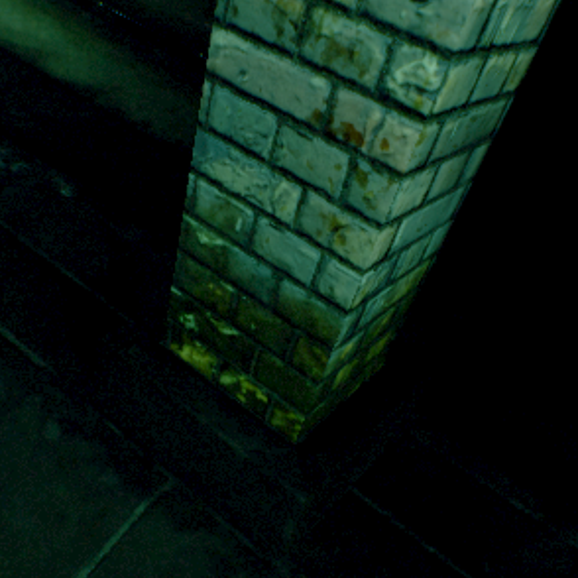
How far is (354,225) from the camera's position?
1.09 metres

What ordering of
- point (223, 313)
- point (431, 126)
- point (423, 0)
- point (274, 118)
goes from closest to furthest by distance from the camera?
point (423, 0) < point (431, 126) < point (274, 118) < point (223, 313)

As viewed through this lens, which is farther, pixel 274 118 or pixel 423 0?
pixel 274 118

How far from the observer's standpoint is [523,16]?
3.50 feet

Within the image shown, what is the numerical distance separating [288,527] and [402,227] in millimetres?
665

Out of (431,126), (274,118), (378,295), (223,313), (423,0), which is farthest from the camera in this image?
(223,313)

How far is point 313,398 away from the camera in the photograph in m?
1.28

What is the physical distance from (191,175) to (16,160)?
159 centimetres

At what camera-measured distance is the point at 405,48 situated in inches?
37.0

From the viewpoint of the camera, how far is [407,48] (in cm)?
94

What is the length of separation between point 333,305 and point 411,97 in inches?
15.4

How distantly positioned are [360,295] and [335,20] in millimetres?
459

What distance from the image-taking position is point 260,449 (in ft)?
4.32

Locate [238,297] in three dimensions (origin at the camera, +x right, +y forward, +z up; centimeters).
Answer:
(-10, 131, -2)

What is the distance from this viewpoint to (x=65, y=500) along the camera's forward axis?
142cm

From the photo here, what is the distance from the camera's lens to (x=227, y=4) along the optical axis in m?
1.09

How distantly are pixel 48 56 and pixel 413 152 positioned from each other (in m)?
4.79

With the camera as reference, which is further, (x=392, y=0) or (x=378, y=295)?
(x=378, y=295)

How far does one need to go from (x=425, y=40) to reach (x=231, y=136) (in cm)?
40

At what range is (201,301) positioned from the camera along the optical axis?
138cm

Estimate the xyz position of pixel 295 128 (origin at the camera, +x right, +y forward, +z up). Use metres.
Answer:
(0.01, 1.09, 0.27)

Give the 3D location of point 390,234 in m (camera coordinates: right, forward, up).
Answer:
(0.18, 1.11, 0.09)
